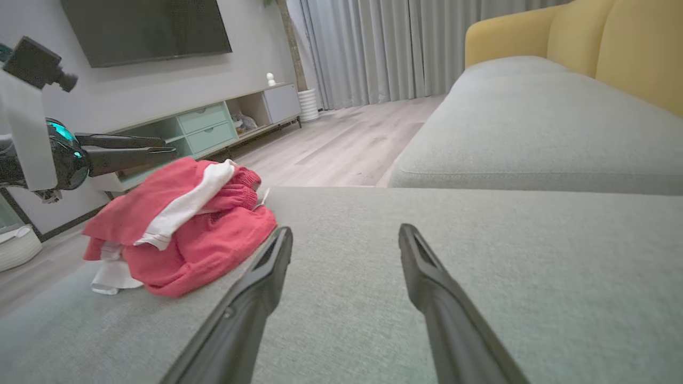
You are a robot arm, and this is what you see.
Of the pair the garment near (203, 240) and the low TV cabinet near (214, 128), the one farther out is the low TV cabinet.
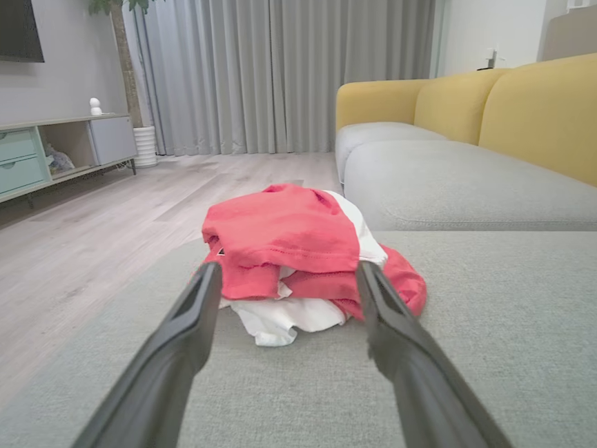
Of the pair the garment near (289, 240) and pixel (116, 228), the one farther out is pixel (116, 228).
